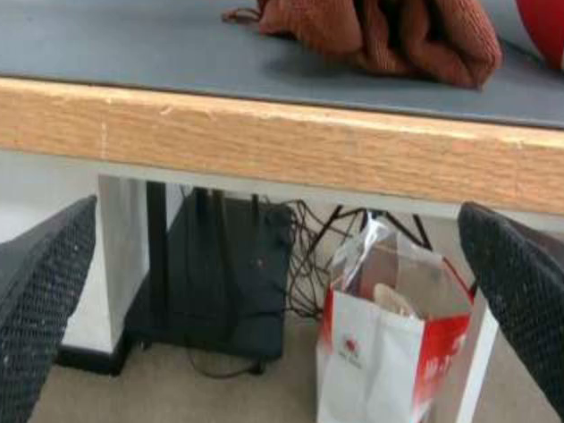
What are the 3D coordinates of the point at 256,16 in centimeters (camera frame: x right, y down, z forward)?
(-1.9, -11.2, 32.7)

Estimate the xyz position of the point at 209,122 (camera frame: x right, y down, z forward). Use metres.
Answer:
(-0.029, -0.026, 0.169)

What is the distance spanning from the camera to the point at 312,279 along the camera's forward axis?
1.383m

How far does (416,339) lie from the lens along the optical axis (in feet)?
2.848

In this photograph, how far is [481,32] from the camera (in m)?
0.191

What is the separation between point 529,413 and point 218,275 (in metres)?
0.835

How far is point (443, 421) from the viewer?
1.007 m

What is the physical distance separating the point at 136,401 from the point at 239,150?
0.982 m

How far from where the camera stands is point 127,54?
0.719 feet

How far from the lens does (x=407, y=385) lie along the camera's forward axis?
0.905 meters

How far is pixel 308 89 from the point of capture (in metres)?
0.188

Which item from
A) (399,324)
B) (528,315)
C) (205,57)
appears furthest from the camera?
(399,324)

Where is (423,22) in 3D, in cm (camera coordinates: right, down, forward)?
(6.3, -6.4, 19.9)

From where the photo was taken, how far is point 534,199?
0.170 m

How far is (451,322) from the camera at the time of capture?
2.907 feet

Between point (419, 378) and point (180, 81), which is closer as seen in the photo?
point (180, 81)

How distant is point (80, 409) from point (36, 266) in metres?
1.064

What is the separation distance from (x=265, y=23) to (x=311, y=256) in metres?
1.190

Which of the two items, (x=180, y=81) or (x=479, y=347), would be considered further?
(x=479, y=347)

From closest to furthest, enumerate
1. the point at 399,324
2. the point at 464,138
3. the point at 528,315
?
the point at 528,315
the point at 464,138
the point at 399,324

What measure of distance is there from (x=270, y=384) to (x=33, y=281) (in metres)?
1.048

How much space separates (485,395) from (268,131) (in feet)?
3.878
